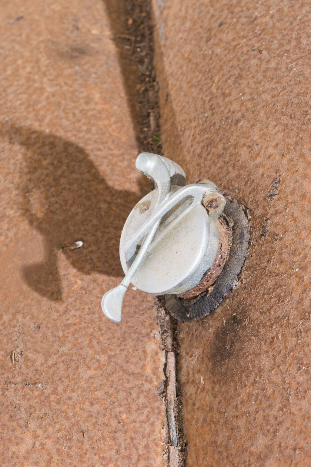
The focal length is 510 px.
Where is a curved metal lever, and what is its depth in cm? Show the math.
Pixel: (164, 189)
Edge pixels: (112, 319), (161, 158)
Apparent size = √((161 - 112)² + (319 - 158)²) = 168 px
Real size ≈ 12.5 cm
Depth = focal length × real size / apparent size = 510 × 12.5 / 168 = 37.9 cm
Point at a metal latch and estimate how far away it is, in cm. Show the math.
Pixel: (167, 234)
Edge pixels: (119, 321), (184, 172)
Apparent size = √((184 - 119)² + (321 - 172)²) = 163 px
Real size ≈ 12.0 cm
Depth = focal length × real size / apparent size = 510 × 12.0 / 163 = 37.5 cm
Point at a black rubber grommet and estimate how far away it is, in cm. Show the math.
Pixel: (223, 278)
Edge pixels: (188, 321), (247, 220)
Apparent size = √((247 - 188)² + (321 - 220)²) = 117 px
Real size ≈ 9.3 cm
Depth = focal length × real size / apparent size = 510 × 9.3 / 117 = 40.5 cm
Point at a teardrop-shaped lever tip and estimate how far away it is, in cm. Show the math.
Pixel: (113, 303)
Edge pixels: (111, 320), (120, 284)
Apparent size = √((120 - 111)² + (320 - 284)²) = 37 px
Real size ≈ 2.6 cm
Depth = focal length × real size / apparent size = 510 × 2.6 / 37 = 35.8 cm
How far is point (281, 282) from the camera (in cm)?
36.5
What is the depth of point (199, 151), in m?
0.478
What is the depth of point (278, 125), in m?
0.406
